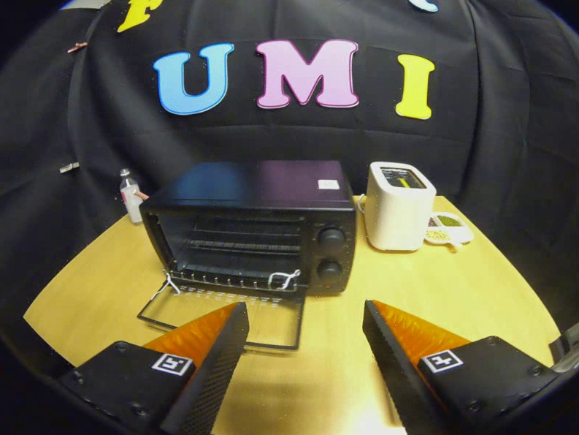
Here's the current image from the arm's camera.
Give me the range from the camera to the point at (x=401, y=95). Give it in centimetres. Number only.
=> 70
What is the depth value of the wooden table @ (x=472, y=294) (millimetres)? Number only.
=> 323
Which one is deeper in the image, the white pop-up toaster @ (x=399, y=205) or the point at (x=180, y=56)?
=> point at (x=180, y=56)
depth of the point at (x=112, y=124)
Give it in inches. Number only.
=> 28
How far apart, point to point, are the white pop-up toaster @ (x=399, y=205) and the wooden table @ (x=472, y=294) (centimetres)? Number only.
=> 25
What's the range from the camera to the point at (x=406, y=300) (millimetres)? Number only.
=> 351
